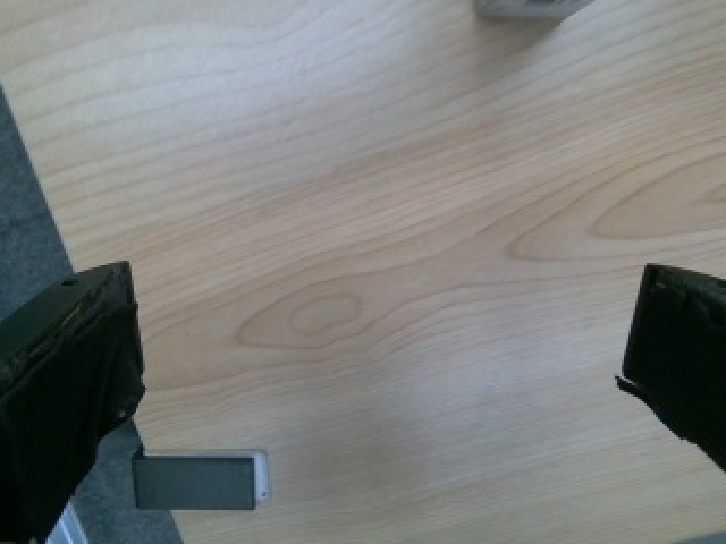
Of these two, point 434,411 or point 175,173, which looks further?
point 434,411

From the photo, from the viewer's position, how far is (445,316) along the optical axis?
174 mm

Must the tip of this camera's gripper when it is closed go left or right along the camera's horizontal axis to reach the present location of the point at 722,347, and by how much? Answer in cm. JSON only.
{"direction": "right", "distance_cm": 4.9}

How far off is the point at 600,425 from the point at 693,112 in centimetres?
11.1

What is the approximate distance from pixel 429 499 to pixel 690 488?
97 mm

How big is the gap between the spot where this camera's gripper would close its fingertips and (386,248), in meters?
0.057

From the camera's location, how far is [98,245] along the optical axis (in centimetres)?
16.2

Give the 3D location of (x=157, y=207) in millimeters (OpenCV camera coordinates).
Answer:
(-69, -22, 161)

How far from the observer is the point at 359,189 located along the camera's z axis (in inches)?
6.44

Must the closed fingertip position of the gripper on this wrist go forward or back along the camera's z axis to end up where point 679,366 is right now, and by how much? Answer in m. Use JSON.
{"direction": "back", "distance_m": 0.030}

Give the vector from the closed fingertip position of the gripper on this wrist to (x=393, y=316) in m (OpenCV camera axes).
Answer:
(0.008, 0.009, 0.060)

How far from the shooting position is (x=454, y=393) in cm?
18.0

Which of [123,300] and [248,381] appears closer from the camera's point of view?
[123,300]

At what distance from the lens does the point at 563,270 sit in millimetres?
173

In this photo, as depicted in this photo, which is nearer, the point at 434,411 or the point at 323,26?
the point at 323,26

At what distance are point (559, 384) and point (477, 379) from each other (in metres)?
0.029

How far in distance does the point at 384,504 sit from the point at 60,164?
0.168 meters

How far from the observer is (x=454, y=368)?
17.8 cm

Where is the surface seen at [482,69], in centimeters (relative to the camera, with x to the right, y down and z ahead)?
(3.8, -6.5, 15.9)

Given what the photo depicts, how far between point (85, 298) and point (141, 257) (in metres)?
0.097

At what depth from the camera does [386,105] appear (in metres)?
0.159

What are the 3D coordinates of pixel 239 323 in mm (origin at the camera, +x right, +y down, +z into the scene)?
(-44, 18, 170)

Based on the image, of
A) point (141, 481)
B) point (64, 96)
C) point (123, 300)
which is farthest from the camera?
point (141, 481)

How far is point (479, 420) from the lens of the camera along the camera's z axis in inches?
7.17

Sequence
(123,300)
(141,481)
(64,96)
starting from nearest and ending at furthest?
(123,300) < (64,96) < (141,481)

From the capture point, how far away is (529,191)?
167 millimetres

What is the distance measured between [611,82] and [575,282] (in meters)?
0.066
